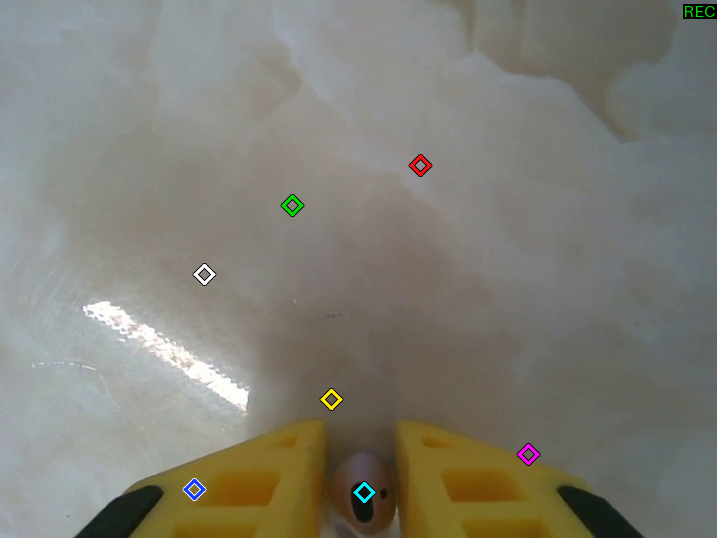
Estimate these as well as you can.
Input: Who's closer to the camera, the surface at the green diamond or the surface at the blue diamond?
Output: The surface at the blue diamond.
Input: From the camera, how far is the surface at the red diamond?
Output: About 0.087m.
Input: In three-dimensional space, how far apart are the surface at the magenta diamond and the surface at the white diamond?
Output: About 0.078m, straight-line.
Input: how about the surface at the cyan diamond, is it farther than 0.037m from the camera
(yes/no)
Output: yes
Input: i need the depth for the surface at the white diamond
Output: 0.091m from the camera.
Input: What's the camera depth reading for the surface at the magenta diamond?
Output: 0.092m.
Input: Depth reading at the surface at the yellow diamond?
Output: 0.093m.
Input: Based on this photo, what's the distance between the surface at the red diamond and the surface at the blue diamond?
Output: I get 0.068m.
